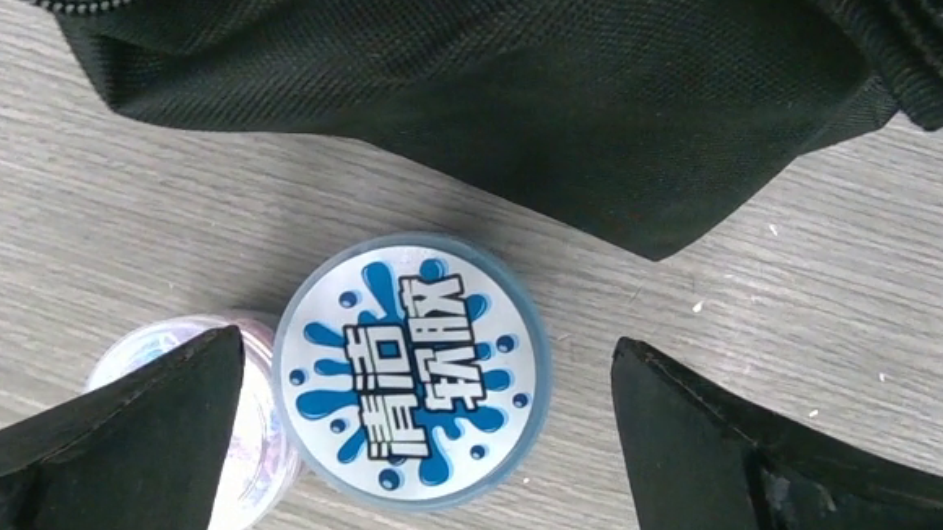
Input: Would getting the blue-and-white splash label to the bag at (602, 44) involve moving it closer to the camera or farther from the camera?
Output: closer
Input: Which way along the image's horizontal axis does the blue-and-white splash label need to go to meet the bag at (602, 44)? Reply with left or right.
Output: right
Input: The blue-and-white splash label doesn't move. Which direction in the frame, up or down, does the bag at (602, 44) have to travel to reach it?
Output: down
